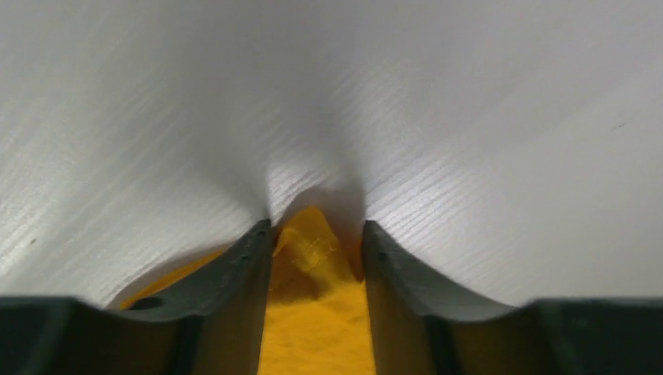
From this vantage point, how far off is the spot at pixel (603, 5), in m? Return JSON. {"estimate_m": 0.120}
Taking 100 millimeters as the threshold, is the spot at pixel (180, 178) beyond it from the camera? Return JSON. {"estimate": true}
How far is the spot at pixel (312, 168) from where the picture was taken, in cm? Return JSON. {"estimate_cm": 14.1}
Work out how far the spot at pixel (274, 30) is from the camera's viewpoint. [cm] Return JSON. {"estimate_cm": 11.1}
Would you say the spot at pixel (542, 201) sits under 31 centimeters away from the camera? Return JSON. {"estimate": true}
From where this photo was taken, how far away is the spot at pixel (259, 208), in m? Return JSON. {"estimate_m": 0.148}
